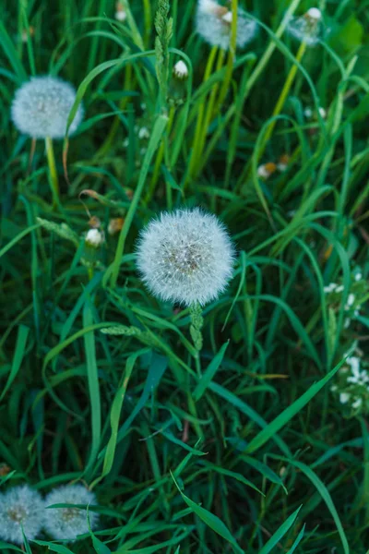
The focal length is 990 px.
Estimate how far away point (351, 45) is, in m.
0.68
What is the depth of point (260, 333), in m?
0.62
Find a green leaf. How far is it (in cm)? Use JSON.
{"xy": [116, 417], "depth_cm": 50.9}
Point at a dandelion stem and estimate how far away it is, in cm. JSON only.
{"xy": [201, 113], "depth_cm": 61.7}
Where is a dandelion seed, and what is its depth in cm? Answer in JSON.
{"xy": [185, 257], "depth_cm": 47.8}
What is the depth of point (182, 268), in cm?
47.8
